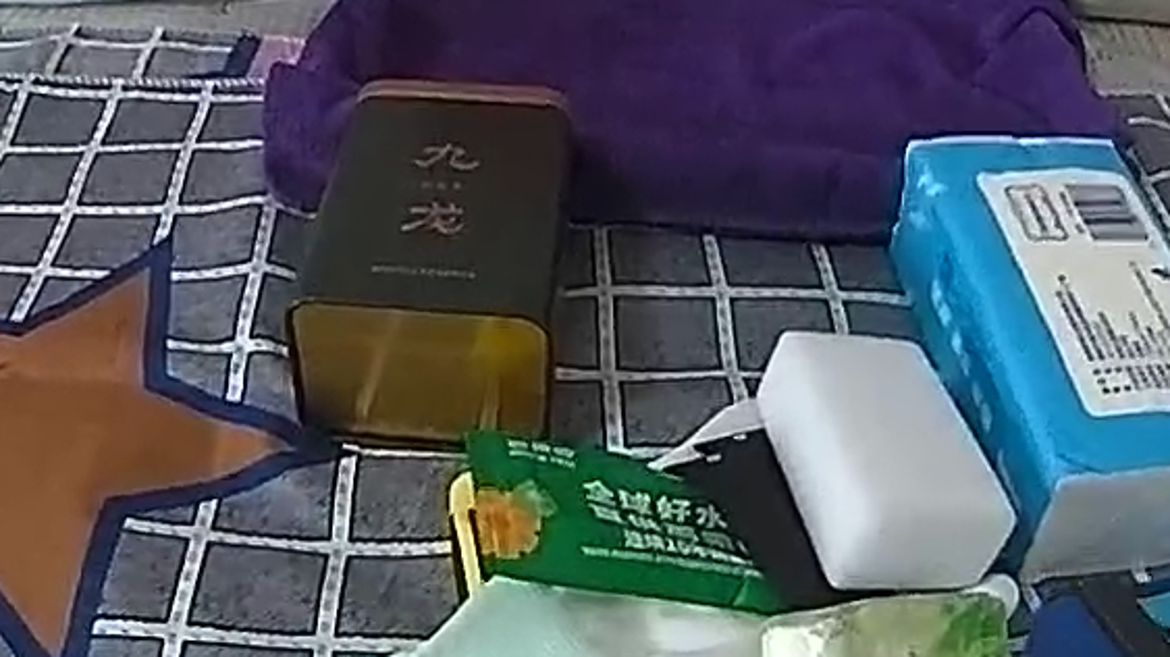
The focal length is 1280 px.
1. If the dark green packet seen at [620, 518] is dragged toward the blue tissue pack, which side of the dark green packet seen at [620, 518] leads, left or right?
right
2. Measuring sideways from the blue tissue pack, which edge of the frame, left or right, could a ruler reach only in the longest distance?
left
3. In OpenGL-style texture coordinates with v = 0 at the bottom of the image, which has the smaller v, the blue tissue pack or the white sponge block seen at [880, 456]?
the white sponge block
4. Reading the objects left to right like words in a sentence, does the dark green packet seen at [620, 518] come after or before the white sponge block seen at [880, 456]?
before
